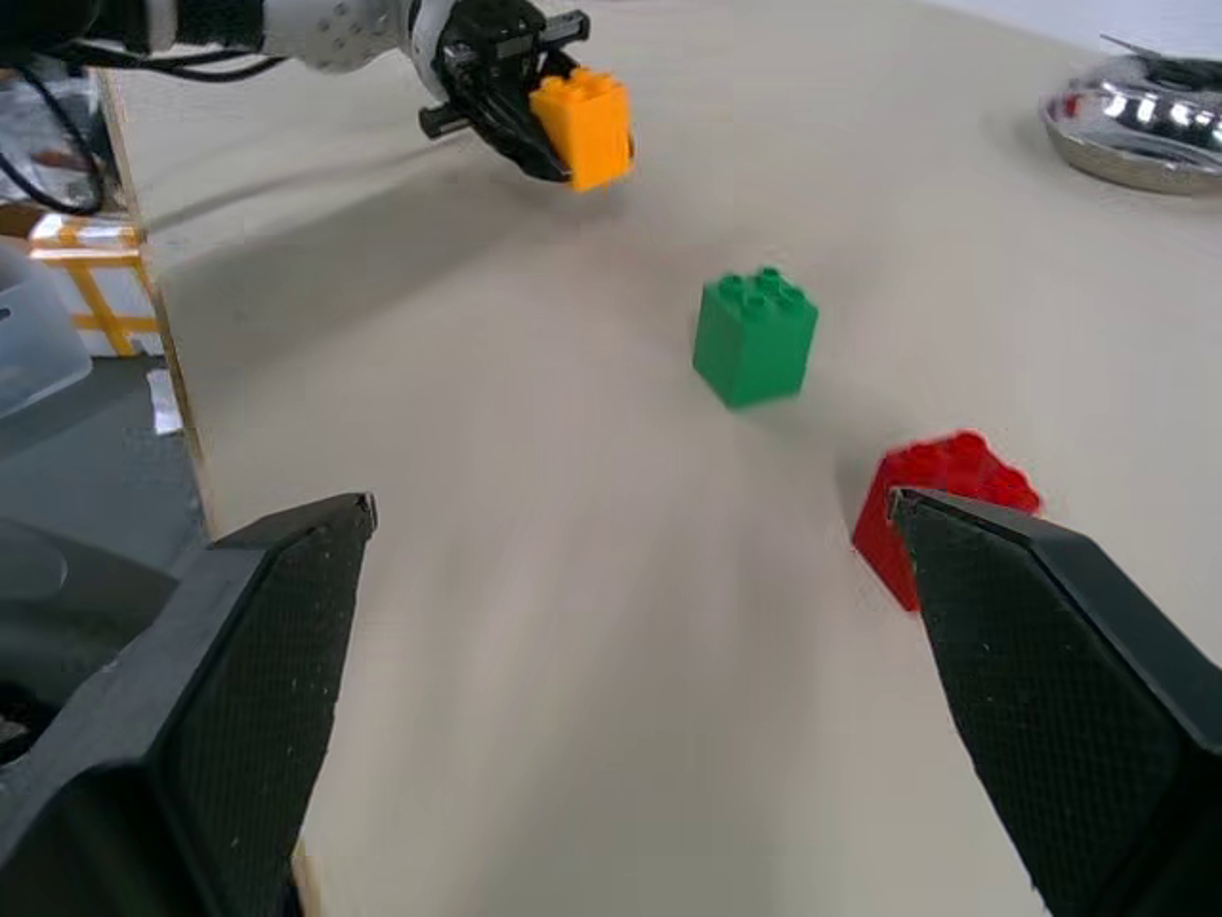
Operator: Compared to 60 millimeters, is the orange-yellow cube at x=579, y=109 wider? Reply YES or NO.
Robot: NO.
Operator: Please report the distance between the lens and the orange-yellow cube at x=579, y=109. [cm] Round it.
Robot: 37 centimeters.
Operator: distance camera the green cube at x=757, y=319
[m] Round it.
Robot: 0.26 meters.
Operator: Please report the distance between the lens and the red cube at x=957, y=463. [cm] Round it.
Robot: 21 centimeters.
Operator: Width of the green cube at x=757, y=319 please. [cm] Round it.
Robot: 4 centimeters.
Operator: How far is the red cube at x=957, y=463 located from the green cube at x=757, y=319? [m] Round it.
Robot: 0.08 meters.
